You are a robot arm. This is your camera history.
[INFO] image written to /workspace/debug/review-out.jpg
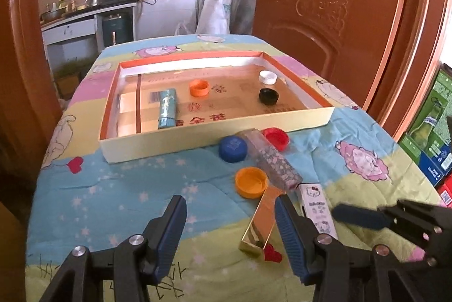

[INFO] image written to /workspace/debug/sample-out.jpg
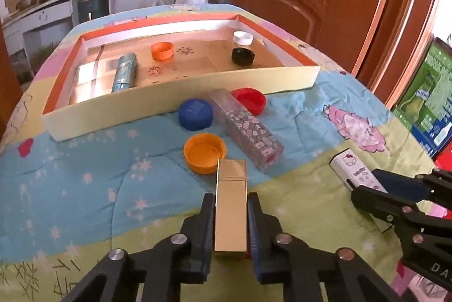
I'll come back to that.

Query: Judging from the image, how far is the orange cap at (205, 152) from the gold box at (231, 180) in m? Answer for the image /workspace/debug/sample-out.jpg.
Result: About 0.038 metres
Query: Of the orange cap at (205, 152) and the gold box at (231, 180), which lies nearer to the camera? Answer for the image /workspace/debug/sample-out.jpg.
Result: The gold box
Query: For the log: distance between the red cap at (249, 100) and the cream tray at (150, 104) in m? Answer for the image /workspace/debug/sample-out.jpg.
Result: About 0.094 metres
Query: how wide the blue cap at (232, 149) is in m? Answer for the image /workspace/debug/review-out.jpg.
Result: About 0.031 metres
